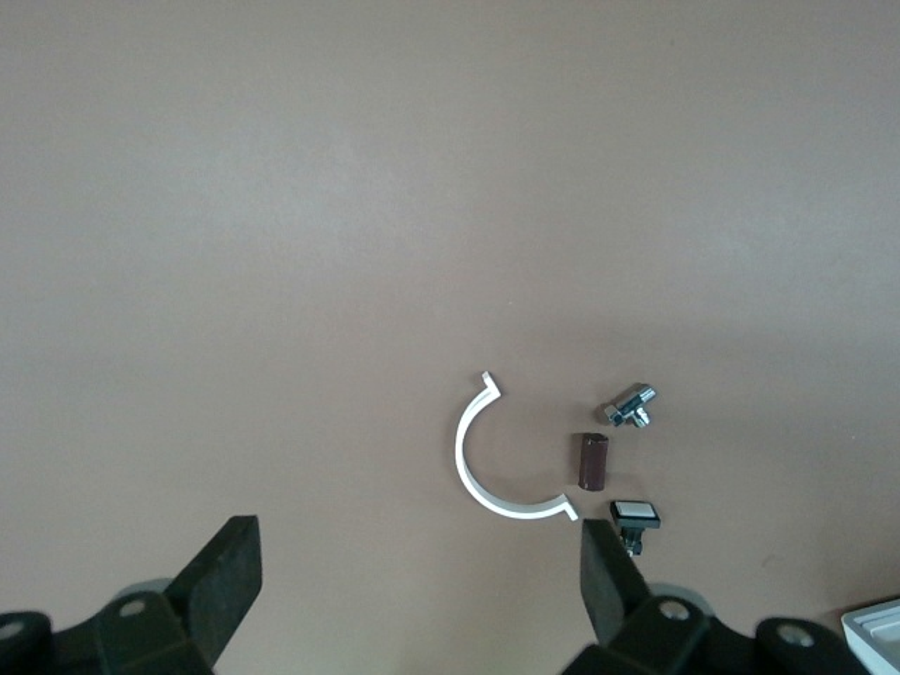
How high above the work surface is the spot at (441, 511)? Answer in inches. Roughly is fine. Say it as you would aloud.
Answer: Zero inches
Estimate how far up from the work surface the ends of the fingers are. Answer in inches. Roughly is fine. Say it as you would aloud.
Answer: Eighteen inches
